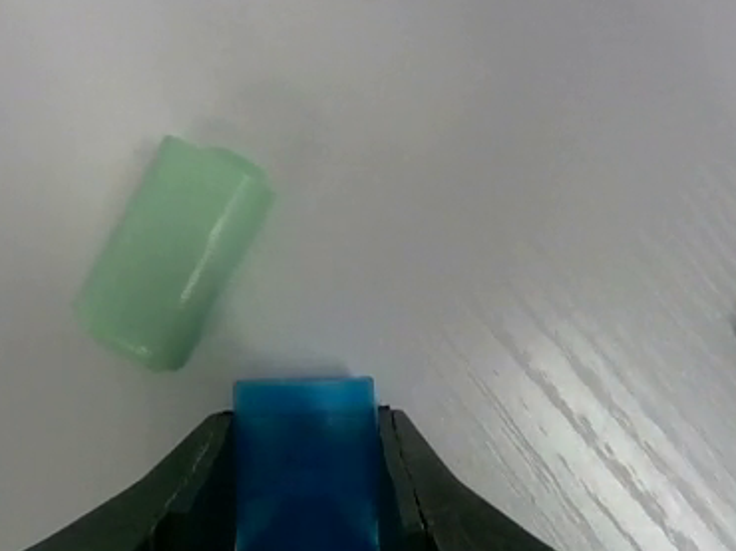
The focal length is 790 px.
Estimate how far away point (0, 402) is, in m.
0.147
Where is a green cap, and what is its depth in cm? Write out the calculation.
Position in the image: (201, 201)
Edge pixels: (119, 350), (228, 151)
Apparent size = √((228 − 119)² + (350 − 151)²) = 227 px
Physical size ≈ 3.9 cm
Distance from the camera = focal length × physical size ÷ apparent size = 790 × 3.9 ÷ 227 = 13.6 cm
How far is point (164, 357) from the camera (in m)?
0.133
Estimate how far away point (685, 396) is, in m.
0.149
